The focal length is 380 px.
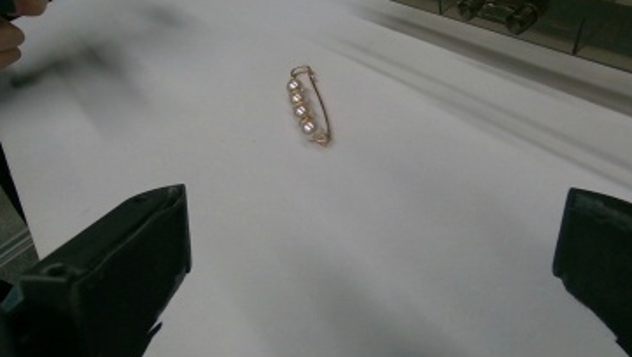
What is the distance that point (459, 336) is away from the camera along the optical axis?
0.458 feet

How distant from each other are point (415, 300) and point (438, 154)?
0.247 ft

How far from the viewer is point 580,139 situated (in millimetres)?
174

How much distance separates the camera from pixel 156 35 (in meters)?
0.355

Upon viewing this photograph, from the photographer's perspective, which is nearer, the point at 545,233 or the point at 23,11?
the point at 545,233

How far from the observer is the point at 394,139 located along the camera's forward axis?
0.671ft

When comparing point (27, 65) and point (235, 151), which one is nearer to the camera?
point (235, 151)

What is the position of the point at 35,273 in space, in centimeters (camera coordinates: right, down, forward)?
(-3.9, 1.3, 5.4)

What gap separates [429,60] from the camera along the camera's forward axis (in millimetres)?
235

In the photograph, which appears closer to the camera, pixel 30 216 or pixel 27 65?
pixel 30 216

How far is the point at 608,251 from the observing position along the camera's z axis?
7.3 centimetres

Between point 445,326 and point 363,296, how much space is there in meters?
0.034

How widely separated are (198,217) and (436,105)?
0.476 feet

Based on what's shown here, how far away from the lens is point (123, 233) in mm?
65

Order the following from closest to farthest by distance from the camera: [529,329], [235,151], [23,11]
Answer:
[529,329], [235,151], [23,11]

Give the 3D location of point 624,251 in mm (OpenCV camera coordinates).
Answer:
(58, 14, 69)

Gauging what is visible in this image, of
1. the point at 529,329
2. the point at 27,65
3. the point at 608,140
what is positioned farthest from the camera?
the point at 27,65

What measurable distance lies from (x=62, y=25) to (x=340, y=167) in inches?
16.15

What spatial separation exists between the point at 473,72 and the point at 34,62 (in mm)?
416

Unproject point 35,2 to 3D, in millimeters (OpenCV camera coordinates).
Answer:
(-216, -136, 298)

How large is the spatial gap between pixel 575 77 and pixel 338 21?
167 millimetres

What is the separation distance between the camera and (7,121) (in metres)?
0.325

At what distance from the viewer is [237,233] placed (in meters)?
0.195
